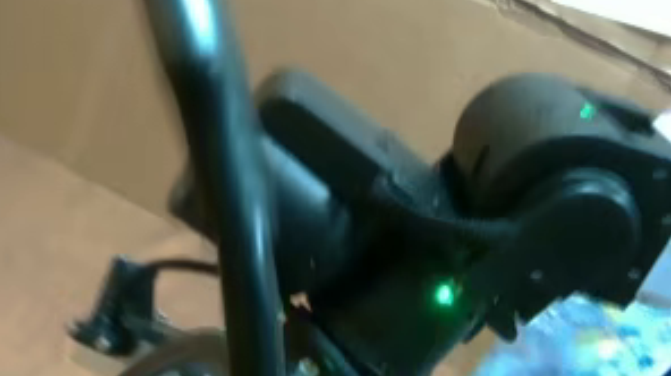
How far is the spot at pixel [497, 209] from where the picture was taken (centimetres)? 25.7 cm
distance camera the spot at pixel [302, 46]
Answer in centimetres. 85.3 cm
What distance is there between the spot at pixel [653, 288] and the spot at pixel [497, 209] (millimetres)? 65 mm
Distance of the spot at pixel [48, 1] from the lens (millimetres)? 877 mm
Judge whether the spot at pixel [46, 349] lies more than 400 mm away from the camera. yes
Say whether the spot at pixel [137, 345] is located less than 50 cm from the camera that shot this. yes
